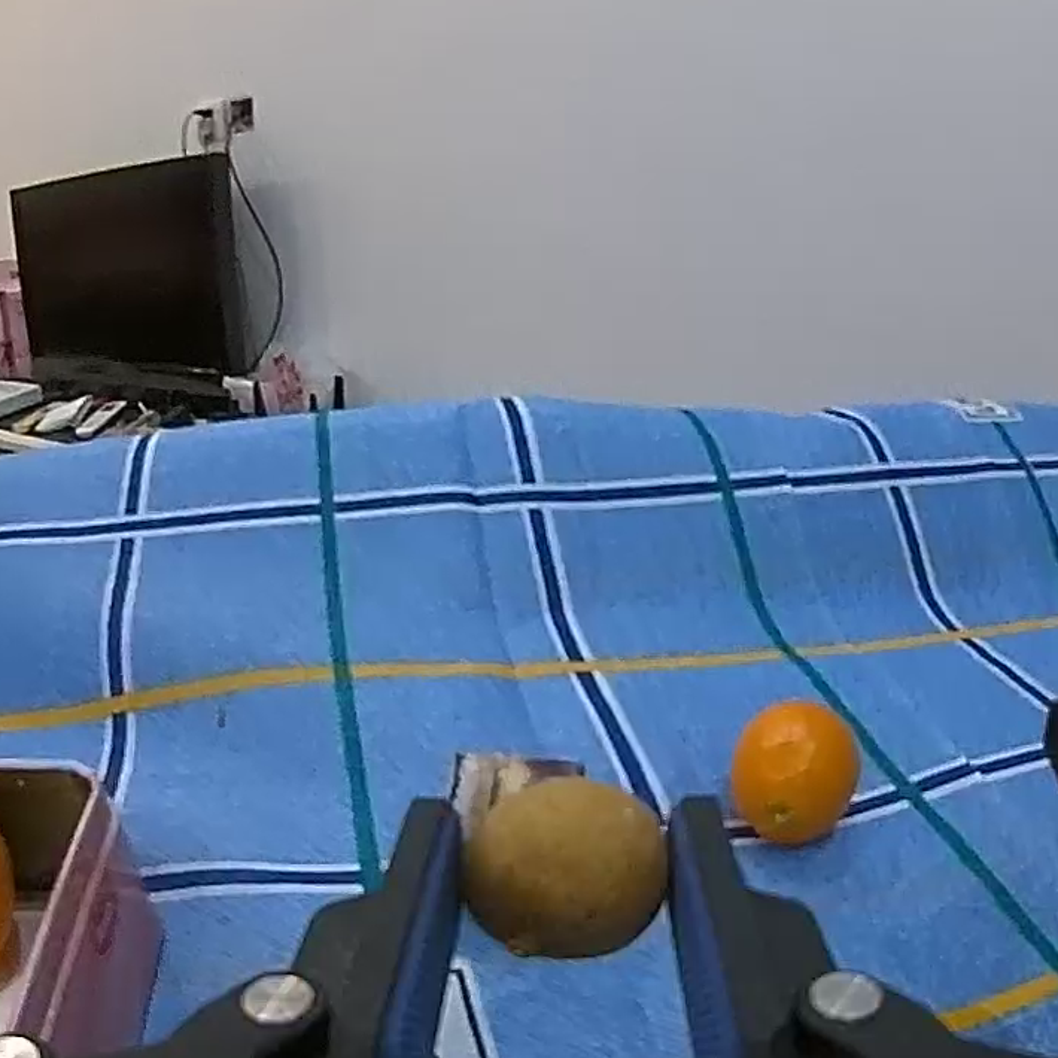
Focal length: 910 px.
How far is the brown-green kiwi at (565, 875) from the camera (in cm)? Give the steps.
Actual span ≈ 2.3 cm
Endpoints: (565, 777), (565, 957)
Apparent span = 957 - 777 = 180 px
Distance from the camera = focal length · actual span / apparent span = 910 · 2.3 / 180 = 11.6 cm
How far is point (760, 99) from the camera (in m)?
1.149
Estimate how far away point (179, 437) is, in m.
0.346
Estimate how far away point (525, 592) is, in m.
0.326
